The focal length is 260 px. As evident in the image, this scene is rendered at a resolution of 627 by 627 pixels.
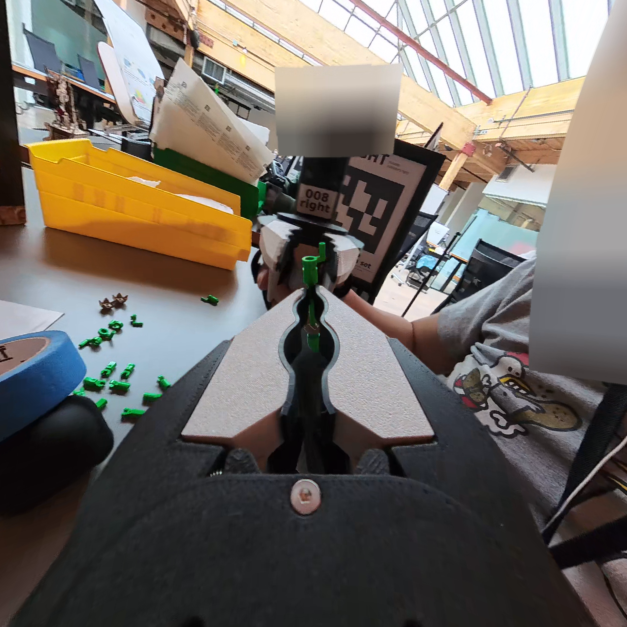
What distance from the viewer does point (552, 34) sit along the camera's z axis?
13.534 feet

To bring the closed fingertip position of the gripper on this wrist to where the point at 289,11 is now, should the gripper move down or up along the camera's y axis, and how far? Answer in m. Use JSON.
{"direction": "up", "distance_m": 5.170}

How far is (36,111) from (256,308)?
14.836 feet

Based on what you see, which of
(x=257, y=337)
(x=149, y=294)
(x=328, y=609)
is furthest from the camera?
(x=149, y=294)

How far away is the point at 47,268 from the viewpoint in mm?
300

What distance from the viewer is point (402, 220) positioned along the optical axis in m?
0.56

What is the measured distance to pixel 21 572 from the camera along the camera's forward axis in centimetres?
12.1

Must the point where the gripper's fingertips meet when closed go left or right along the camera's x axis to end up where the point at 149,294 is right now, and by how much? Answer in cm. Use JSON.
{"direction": "left", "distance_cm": 20.8}

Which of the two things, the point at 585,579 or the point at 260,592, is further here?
the point at 585,579

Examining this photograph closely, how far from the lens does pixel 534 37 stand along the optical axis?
432.6 centimetres

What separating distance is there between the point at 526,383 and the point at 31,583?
0.36m

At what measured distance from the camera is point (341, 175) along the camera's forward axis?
25.9 cm

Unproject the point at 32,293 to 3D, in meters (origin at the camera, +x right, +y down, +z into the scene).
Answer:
(-0.281, -0.020, 0.263)

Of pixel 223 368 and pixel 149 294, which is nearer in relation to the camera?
pixel 223 368

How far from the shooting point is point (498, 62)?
16.324 feet

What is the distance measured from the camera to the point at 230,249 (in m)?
0.46

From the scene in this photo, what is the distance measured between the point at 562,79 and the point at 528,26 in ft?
3.32

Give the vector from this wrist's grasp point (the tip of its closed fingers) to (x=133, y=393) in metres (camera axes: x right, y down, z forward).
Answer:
(-0.147, 0.080, 0.062)

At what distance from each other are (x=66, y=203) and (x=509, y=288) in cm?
60.1

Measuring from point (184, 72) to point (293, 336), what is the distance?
29.87 inches

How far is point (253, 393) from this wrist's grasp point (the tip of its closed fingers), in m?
0.09

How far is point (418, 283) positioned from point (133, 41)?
4.21 metres

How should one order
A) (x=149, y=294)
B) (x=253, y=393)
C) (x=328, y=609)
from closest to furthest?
(x=328, y=609), (x=253, y=393), (x=149, y=294)

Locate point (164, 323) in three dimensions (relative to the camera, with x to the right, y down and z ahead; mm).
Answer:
(-171, 11, 301)

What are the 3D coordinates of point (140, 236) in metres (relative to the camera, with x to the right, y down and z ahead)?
(-0.270, -0.119, 0.410)

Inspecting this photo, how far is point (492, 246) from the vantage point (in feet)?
5.15

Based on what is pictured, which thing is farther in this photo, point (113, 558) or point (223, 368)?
point (223, 368)
